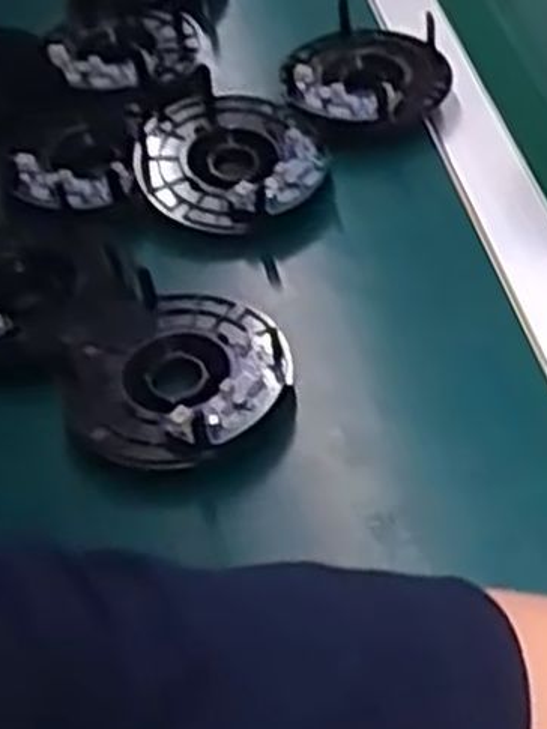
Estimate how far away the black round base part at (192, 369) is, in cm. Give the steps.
Edges: (63, 373), (294, 373)
Physical size ≈ 10.7 cm
Size in pixels = 294 − 63 = 231 px
Focal length ≈ 1120 px
Distance from the camera = focal length × physical size / size in pixels = 1120 × 10.7 / 231 = 51.9 cm
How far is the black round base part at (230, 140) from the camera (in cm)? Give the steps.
Edges: (194, 73), (314, 195)
Physical size ≈ 9.6 cm
Size in pixels = √((314 − 194)² + (195 − 73)²) = 171 px
Distance from the camera = focal length × physical size / size in pixels = 1120 × 9.6 / 171 = 62.9 cm
